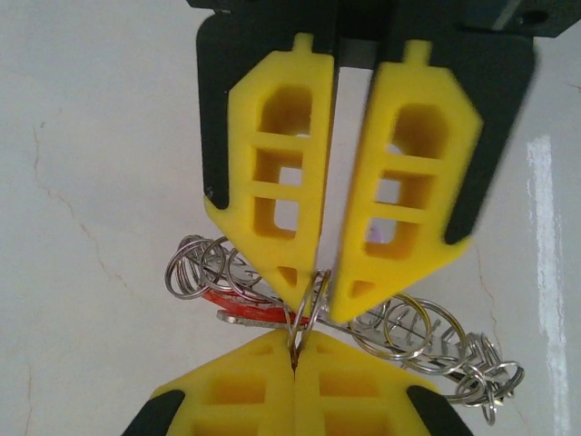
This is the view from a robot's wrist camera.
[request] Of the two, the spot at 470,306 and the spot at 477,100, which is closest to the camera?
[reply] The spot at 477,100.
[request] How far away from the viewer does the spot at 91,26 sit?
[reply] Approx. 14.7 inches.
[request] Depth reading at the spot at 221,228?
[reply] Approx. 3.2 inches.
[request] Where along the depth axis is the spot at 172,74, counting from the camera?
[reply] Approx. 12.9 inches.
